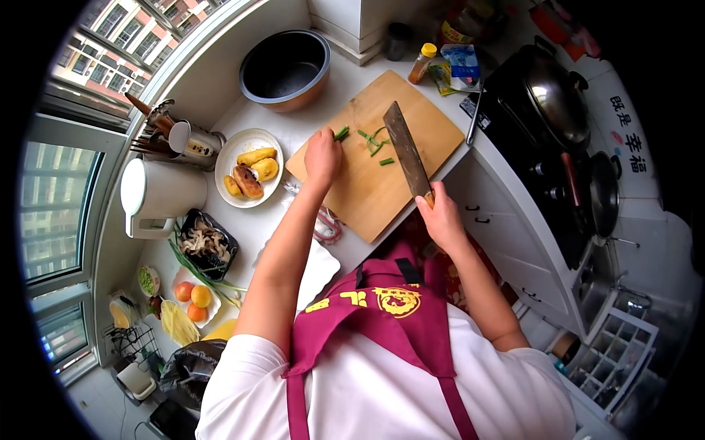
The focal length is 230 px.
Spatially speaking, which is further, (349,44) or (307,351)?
(349,44)

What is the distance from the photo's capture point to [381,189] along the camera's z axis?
522 mm

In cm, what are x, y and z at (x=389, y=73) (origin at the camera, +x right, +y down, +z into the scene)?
(6.2, -38.6, 51.1)

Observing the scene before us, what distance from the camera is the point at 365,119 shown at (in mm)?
515

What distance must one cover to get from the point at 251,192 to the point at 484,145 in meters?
0.631

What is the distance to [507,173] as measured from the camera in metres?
0.567

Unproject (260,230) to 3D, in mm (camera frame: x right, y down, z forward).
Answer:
(-269, 31, 535)

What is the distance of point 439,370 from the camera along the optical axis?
0.621ft

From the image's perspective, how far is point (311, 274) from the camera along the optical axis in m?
0.532

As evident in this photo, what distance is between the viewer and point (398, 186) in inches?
20.66

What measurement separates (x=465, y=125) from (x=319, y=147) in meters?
0.396

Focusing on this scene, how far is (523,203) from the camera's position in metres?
0.585

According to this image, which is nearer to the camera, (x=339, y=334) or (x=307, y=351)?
(x=307, y=351)

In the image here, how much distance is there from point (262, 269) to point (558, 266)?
0.924 m

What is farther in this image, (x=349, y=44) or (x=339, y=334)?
(x=349, y=44)

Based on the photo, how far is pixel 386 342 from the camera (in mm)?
228

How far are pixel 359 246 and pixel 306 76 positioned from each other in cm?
49.4

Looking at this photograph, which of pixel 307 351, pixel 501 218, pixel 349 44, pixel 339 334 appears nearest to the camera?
pixel 307 351

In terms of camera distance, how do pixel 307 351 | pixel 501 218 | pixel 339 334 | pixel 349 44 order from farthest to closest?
1. pixel 501 218
2. pixel 349 44
3. pixel 339 334
4. pixel 307 351

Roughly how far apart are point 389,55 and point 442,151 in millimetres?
319

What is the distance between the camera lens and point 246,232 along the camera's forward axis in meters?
0.535

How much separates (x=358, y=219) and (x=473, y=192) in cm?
55.8

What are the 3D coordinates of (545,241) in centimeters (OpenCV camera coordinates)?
(61.7, 7.9, 59.3)
